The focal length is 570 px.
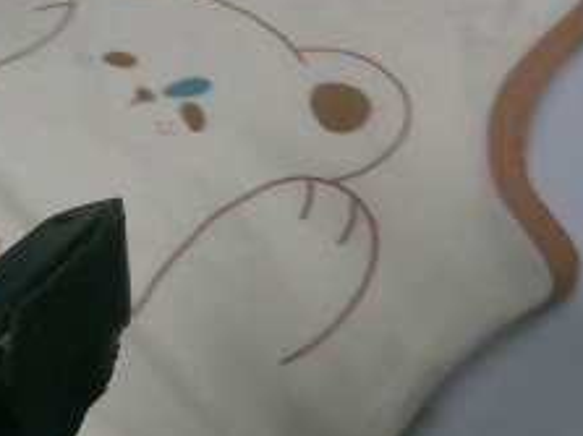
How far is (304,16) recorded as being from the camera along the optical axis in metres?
0.21

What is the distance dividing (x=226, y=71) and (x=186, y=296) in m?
0.09

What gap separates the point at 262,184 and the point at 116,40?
89mm

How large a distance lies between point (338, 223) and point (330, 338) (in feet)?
0.11

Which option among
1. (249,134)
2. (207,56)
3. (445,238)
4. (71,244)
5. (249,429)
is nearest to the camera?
(71,244)

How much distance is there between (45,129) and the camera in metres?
0.19

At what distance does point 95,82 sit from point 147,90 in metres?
0.02

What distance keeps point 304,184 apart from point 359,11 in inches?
3.29

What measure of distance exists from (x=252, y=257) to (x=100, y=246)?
8.0 centimetres

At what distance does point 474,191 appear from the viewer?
0.549 ft

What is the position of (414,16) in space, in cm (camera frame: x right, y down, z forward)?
(4.7, -7.6, 21.1)

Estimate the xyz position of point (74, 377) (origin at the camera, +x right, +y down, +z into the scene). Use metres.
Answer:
(-0.028, 0.021, 0.076)

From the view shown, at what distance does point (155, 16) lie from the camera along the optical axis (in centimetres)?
21.9

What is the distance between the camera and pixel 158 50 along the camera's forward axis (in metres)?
0.21

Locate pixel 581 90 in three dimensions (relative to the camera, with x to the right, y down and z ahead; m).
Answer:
(0.099, -0.043, 0.188)

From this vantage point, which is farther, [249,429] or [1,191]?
[1,191]

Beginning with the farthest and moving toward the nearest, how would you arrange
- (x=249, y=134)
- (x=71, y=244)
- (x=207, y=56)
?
(x=207, y=56)
(x=249, y=134)
(x=71, y=244)

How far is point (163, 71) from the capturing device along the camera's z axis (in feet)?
0.66

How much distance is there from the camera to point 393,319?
0.485ft

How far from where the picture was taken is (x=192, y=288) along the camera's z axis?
0.16 metres

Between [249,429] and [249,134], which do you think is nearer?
[249,429]

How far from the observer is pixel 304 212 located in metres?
0.17

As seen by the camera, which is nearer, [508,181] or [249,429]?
[249,429]
